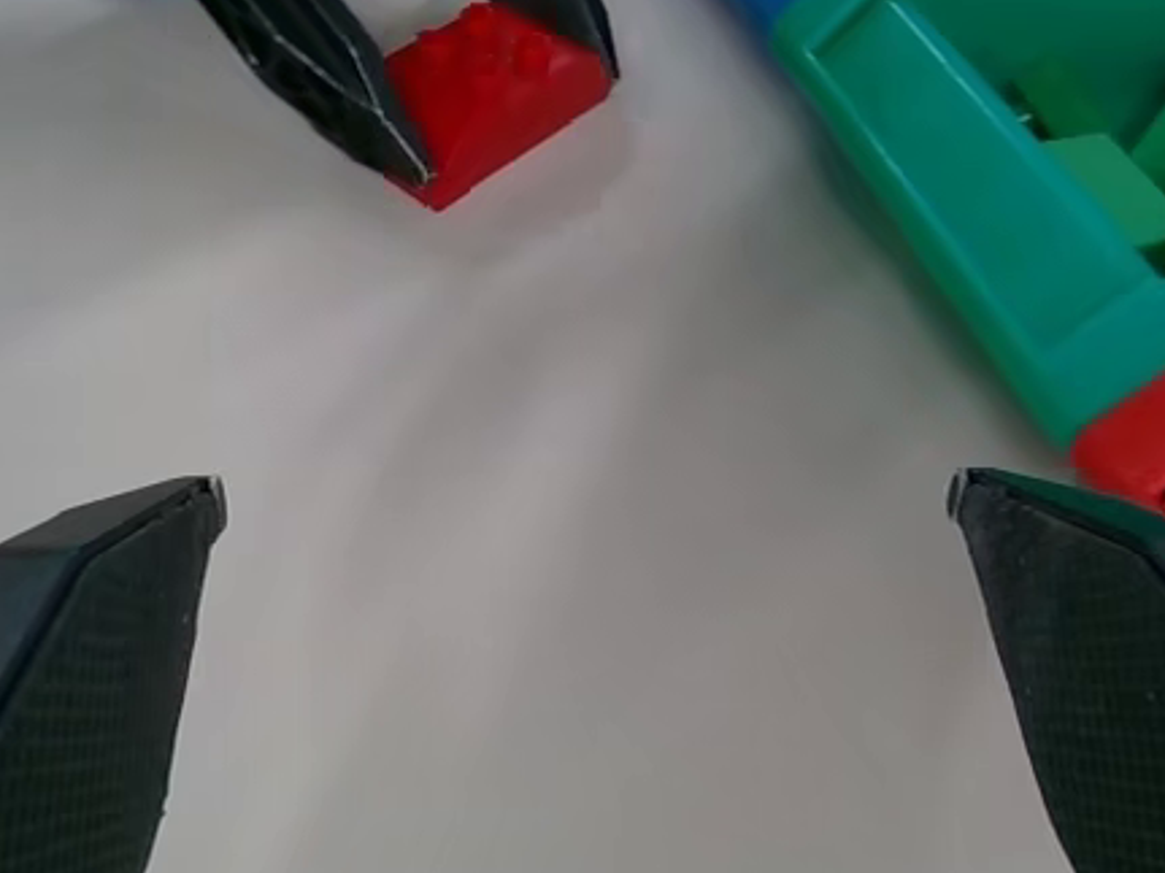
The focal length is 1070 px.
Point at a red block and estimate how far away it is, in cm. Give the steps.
Pixel: (487, 85)
Opposite edges: (439, 29), (522, 152)
Size in the image = √((522 − 439)² + (152 − 29)²) = 148 px
Real size ≈ 3.3 cm
Distance = focal length × real size / size in the image = 1070 × 3.3 / 148 = 23.9 cm
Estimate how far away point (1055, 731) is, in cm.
8.5
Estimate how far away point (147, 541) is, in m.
0.082
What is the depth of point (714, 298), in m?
0.224
